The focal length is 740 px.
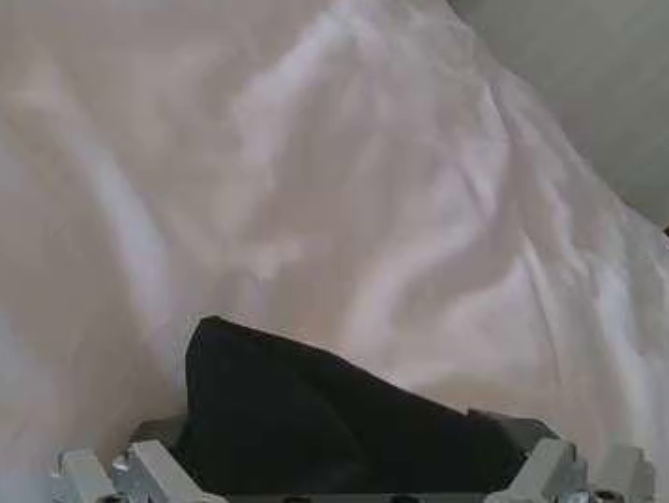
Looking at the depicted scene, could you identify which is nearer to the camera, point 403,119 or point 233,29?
point 233,29

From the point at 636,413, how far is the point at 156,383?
0.362 meters

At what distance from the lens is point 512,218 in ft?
1.797

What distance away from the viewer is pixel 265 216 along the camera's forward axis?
310 millimetres

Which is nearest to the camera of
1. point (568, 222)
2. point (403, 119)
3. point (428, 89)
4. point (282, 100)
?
point (282, 100)

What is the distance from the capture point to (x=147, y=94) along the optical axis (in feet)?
0.993

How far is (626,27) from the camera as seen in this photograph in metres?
3.166

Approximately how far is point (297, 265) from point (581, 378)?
0.212 meters

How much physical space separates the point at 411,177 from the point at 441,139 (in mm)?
106

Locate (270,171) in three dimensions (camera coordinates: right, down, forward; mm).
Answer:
(-30, -37, 341)

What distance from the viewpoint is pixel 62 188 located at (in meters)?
0.206

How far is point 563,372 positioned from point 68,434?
0.998ft

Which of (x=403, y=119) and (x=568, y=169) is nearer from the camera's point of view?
(x=403, y=119)

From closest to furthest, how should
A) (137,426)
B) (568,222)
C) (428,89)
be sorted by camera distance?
(137,426) < (428,89) < (568,222)

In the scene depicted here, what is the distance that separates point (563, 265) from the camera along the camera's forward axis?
59.5 centimetres

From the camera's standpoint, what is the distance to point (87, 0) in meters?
0.306

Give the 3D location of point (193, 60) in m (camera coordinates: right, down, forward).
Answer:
(-0.068, -0.092, 0.357)

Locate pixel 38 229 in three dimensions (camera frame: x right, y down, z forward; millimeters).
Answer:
(-77, -6, 189)

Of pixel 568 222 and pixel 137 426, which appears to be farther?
pixel 568 222

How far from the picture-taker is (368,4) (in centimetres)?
76.1

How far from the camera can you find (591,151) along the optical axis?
3.404 meters

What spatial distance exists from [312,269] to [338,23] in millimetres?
343

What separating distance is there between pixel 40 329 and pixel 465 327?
0.772 feet
